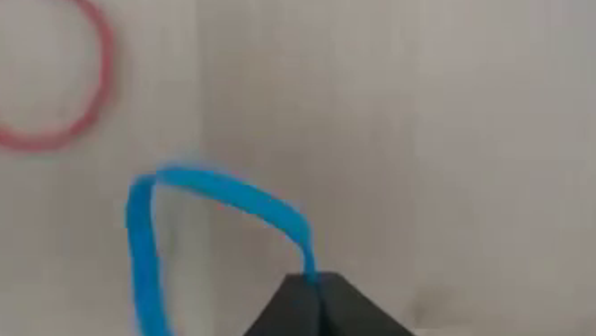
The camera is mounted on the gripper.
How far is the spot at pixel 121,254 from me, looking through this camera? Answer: 0.124 m
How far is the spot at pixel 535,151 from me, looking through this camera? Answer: 0.134 m
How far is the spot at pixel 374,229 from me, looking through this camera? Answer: 0.132 m
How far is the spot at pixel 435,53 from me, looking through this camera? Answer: 0.128 m
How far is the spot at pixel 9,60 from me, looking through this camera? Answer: 0.114 m
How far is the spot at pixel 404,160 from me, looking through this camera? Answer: 0.130 m
